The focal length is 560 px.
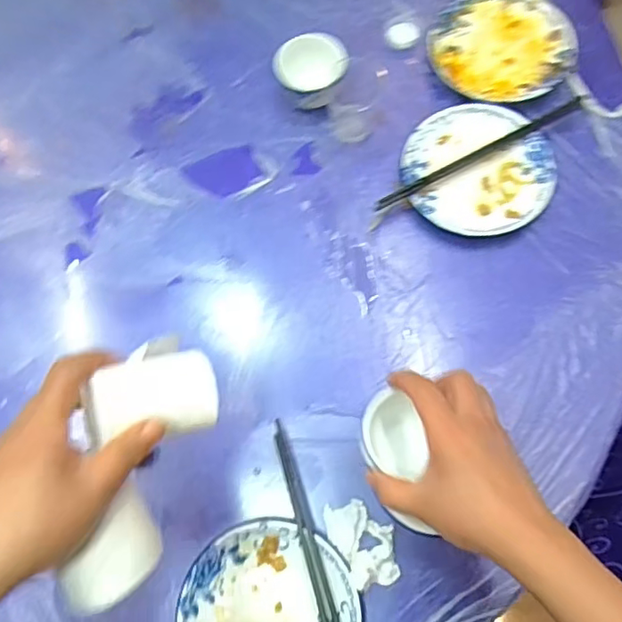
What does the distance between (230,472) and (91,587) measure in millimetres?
228

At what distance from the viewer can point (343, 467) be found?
1.760ft

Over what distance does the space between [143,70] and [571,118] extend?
1.634ft

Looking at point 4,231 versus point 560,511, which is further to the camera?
point 4,231

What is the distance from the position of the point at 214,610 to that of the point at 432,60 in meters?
0.62

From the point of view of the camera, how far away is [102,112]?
64.4cm

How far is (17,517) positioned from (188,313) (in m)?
0.32

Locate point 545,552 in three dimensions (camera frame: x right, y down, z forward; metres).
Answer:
(0.144, 0.148, 0.341)

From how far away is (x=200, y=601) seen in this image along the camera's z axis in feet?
1.61

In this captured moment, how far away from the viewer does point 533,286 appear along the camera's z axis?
0.58 m

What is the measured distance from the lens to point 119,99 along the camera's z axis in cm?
65.0

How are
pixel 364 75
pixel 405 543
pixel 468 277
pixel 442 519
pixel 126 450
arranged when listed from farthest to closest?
pixel 364 75 → pixel 468 277 → pixel 405 543 → pixel 442 519 → pixel 126 450

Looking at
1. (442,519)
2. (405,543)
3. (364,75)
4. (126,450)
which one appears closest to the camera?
(126,450)

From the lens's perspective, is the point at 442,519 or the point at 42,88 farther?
the point at 42,88

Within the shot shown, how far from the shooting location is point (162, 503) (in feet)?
1.73

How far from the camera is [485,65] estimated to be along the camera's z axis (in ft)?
2.09

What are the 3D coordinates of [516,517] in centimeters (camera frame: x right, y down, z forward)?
(13.2, 13.2, 35.7)

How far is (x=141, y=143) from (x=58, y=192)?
108 mm

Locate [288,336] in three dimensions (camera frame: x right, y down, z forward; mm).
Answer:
(-23, 26, 569)

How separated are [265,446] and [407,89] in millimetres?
425

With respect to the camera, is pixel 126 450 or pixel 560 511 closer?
pixel 126 450

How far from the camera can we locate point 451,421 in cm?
39.3

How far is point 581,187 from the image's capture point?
23.73 inches
